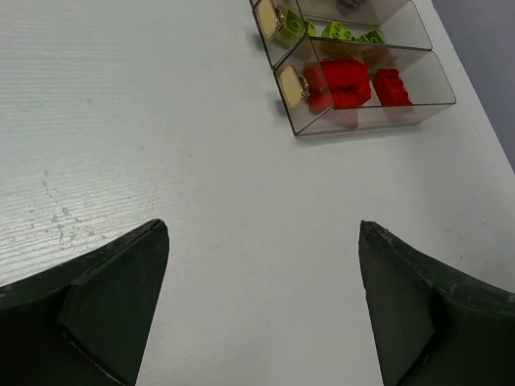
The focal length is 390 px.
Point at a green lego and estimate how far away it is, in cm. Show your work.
Location: (336, 30)
Opposite edges: (325, 28), (351, 32)
Apparent span = √((351 - 325)² + (32 - 28)²) = 26 px
True span ≈ 3.4 cm
Depth = focal length × true span / apparent span = 390 × 3.4 / 26 = 51.0 cm
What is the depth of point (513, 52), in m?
0.644
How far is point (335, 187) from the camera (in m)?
0.411
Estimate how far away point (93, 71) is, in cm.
31.5
